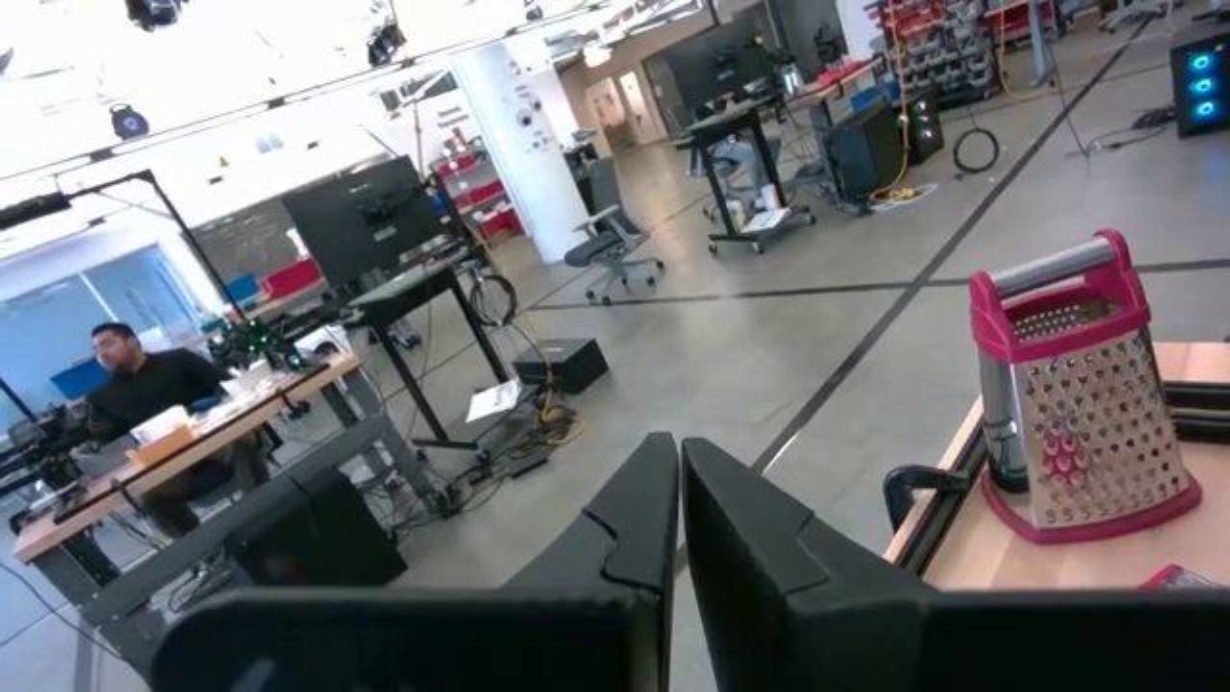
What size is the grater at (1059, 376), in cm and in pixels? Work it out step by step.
Physical span ~ 24.5 cm
Edge pixels: (1028, 263), (1105, 537)
Span in pixels = sqrt((1105 - 1028)**2 + (537 - 263)**2) = 285 px
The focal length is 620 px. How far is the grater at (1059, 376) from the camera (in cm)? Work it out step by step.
Distance = focal length * physical span / span in pixels = 620 * 24.5 / 285 = 53.3 cm
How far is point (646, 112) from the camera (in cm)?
581.1
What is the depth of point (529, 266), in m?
6.320
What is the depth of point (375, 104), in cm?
517.0
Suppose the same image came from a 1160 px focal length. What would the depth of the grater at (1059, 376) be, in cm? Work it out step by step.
Distance = focal length * physical span / span in pixels = 1160 * 24.5 / 285 = 99.7 cm
